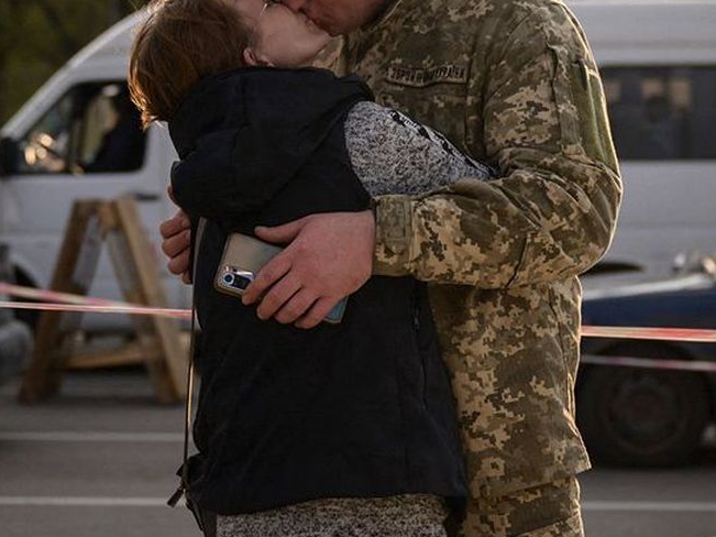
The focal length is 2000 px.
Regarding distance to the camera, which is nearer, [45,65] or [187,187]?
[187,187]

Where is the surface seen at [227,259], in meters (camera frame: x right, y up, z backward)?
(-0.18, 0.01, -2.80)

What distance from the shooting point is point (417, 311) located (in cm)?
291

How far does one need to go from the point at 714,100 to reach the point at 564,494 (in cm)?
1169

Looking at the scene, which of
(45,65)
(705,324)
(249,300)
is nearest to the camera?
(249,300)

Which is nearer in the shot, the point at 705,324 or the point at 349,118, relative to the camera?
the point at 349,118

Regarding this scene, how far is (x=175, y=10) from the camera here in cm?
287

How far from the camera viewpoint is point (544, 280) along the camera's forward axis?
2.93 m

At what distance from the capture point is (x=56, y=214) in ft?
48.0

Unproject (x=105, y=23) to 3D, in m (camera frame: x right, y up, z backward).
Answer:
(-6.59, 6.38, -52.31)

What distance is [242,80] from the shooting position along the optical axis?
2.82m

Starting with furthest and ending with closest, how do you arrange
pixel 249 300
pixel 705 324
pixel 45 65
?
pixel 45 65
pixel 705 324
pixel 249 300

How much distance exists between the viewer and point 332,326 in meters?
2.80

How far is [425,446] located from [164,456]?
7.89 meters

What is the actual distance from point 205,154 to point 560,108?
0.53 meters

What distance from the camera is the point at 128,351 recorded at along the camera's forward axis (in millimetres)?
13547

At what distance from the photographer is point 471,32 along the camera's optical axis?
3024mm

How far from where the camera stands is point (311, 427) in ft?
9.18

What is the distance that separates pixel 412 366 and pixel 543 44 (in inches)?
20.4

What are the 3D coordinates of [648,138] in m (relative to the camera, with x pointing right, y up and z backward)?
(2.10, 0.94, -14.45)

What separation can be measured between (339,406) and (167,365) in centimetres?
992

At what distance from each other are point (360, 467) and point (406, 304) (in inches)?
9.7
